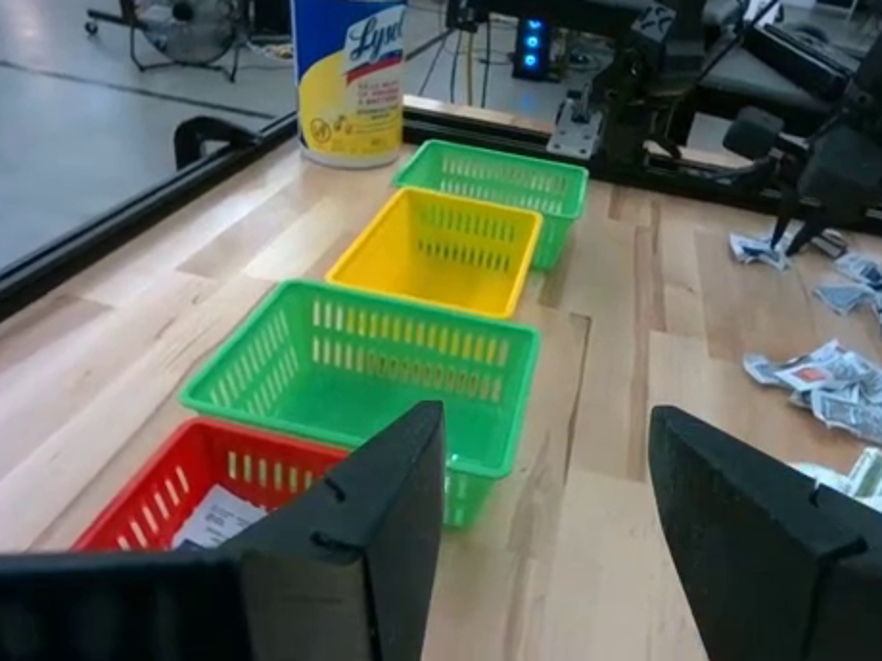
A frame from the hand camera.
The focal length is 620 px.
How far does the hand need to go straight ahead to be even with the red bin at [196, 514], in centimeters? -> 12.3 cm
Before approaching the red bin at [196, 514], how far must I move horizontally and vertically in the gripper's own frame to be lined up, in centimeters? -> 14.0 cm to the left and 11.3 cm down
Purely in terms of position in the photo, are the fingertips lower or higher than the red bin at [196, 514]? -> higher
